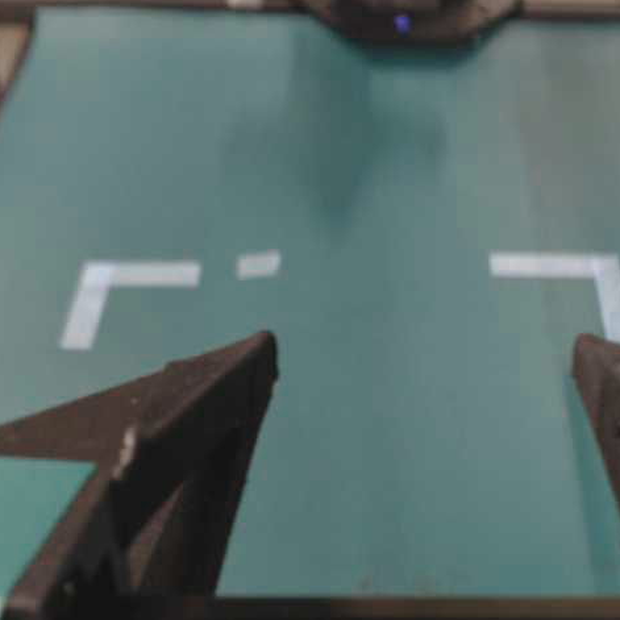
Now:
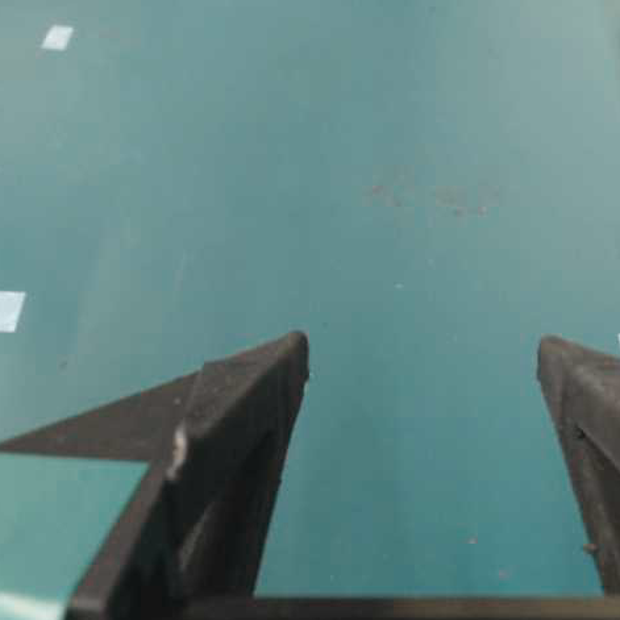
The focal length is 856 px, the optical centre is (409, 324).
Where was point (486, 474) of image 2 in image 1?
out of view
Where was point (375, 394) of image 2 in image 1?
out of view
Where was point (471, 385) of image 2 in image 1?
out of view
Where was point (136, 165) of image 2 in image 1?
hidden
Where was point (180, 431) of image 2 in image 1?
on the gripper
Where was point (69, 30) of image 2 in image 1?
hidden
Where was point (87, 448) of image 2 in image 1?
on the gripper
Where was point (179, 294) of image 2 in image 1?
out of view
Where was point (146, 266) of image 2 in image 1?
out of view
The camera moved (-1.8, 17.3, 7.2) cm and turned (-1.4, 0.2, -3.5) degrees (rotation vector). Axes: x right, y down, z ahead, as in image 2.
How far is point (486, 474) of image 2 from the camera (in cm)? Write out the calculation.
In image 1: out of view, so can't triangulate
Estimated depth ~ 28.3 cm
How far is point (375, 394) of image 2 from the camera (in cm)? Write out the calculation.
In image 1: out of view, so can't triangulate
Estimated depth ~ 29.8 cm
